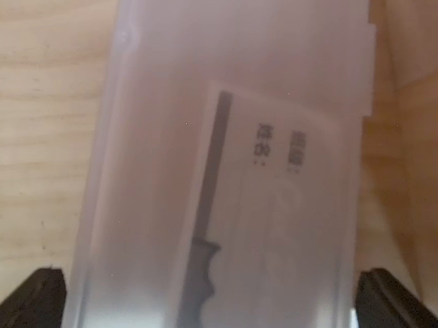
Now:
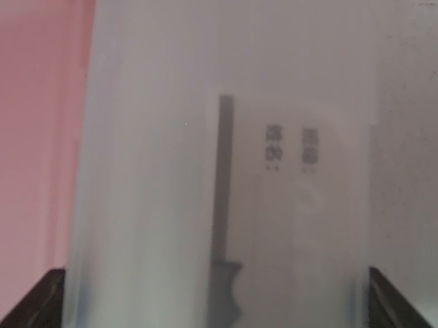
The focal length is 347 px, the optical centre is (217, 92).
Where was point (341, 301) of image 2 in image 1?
moved
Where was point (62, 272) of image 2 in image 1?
on the gripper
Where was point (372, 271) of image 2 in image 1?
on the gripper
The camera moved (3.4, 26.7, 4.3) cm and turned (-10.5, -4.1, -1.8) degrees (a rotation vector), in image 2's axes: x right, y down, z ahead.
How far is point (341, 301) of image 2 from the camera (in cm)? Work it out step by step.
Match in image 1: it moved, so can't triangulate
Depth by eye ≈ 7.5 cm
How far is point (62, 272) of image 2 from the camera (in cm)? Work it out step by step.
Match in image 1: it moves with the camera, so can't triangulate
Depth by eye ≈ 9.1 cm
